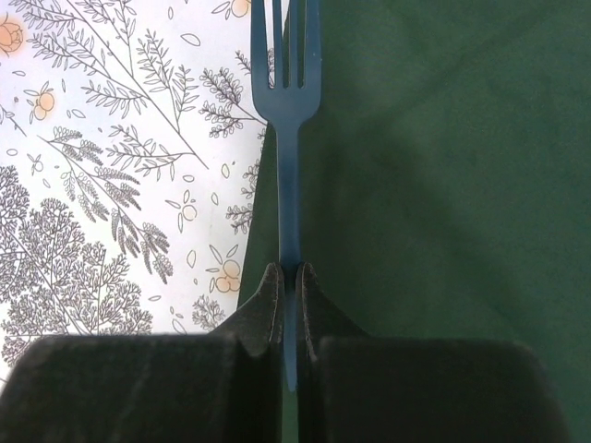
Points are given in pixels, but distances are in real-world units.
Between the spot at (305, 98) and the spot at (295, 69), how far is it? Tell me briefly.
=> That's roughly 1.0 cm.
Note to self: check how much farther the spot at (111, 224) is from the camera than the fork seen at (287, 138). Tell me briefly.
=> Approximately 7.1 cm.
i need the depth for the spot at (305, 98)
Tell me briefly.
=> Around 12.6 cm.
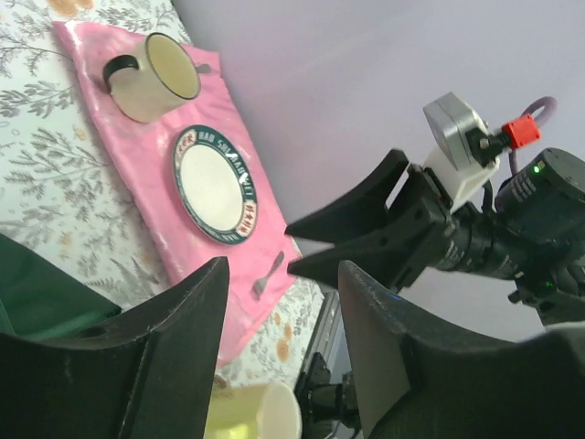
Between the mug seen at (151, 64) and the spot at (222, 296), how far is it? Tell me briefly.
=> That's roughly 37.1 cm.
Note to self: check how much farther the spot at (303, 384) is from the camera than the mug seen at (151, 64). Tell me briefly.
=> Approximately 23.9 cm.
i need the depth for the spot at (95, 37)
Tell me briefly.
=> Around 43.2 cm.
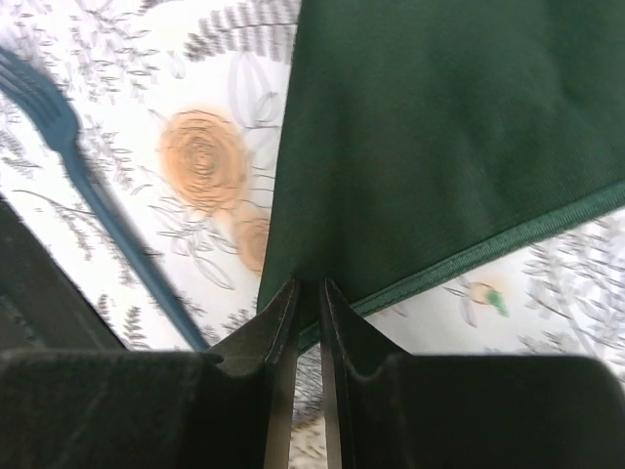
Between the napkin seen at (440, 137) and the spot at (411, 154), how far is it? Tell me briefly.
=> That's roughly 1.0 cm.
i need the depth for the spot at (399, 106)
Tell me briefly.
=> Around 11.7 cm.
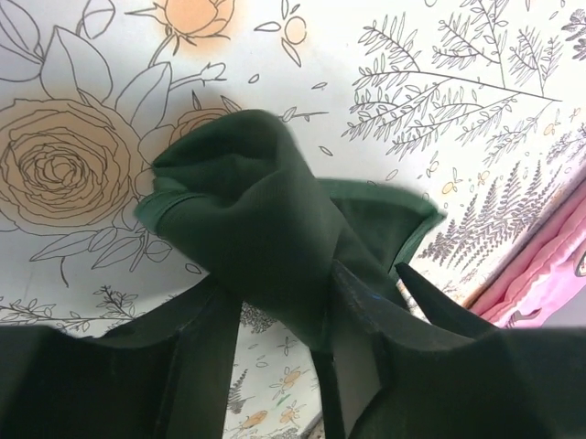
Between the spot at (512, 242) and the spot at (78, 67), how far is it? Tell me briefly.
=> That's roughly 34.1 cm.
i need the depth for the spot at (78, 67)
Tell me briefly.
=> Around 8.5 cm.
